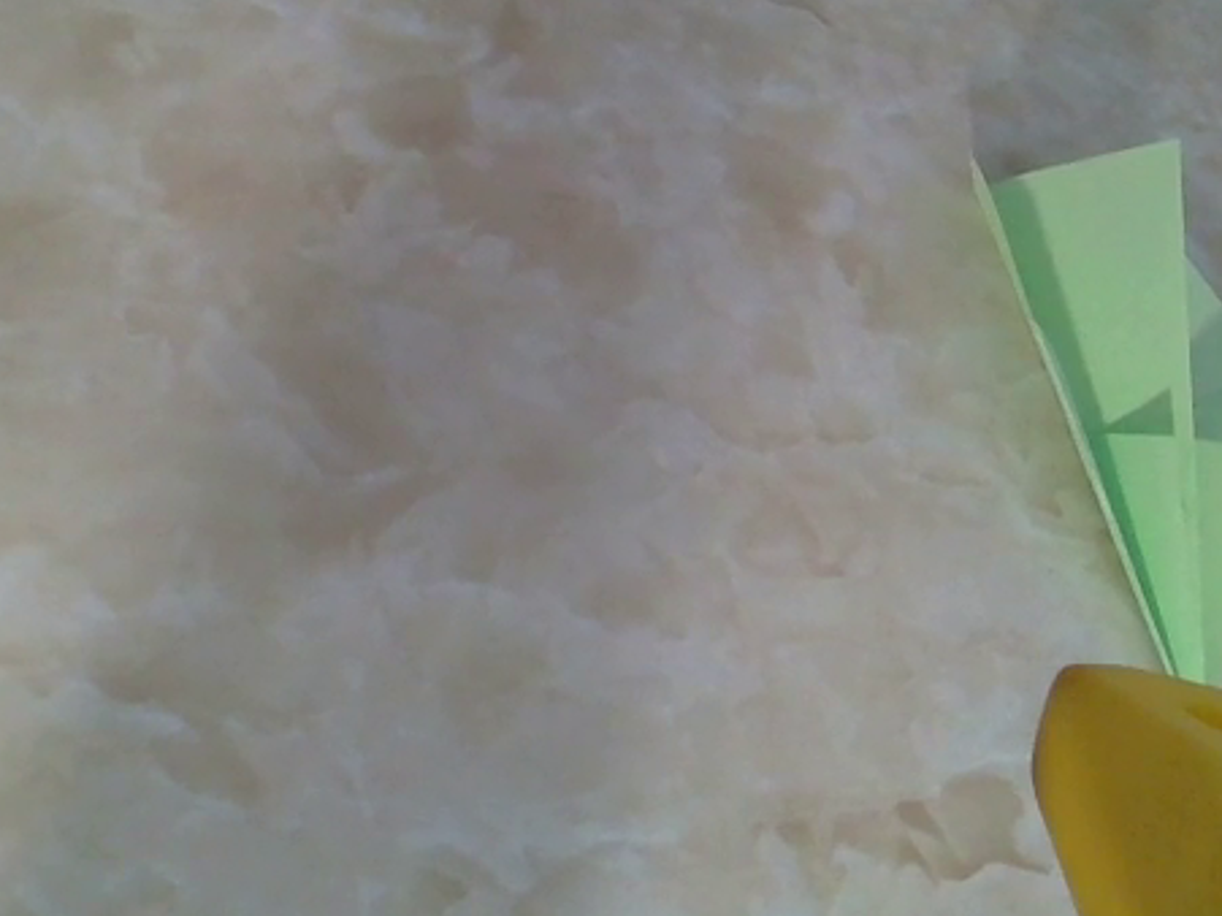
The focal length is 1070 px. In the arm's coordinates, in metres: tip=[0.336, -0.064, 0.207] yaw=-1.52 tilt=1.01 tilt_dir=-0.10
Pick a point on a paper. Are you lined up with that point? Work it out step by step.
Paper: at (1161, 383)
Spot straight below the gripper: (311, 869)
Gap right in the picture ≈ 0.254 m
Gap up in the picture ≈ 0.141 m
Picture right, in the arm's axes = (cos(yaw), sin(yaw)) = (cos(-1.52), sin(-1.52)) = (0.051, -0.999)
Picture up, in the arm's axes = (-sin(yaw), cos(yaw)) = (0.999, 0.051)
Move = gap right · picture right + gap up · picture up = 0.254 · (0.051, -0.999) + 0.141 · (0.999, 0.051) = (0.154, -0.247) m
Target = tip + move = (0.336, -0.064) + (0.154, -0.247) = (0.490, -0.311) m
Length of the move = √(0.154² + (-0.247)²) = 0.291 m
Lined up (within 0.02 m)? 0.291 ≥ 0.02, so no
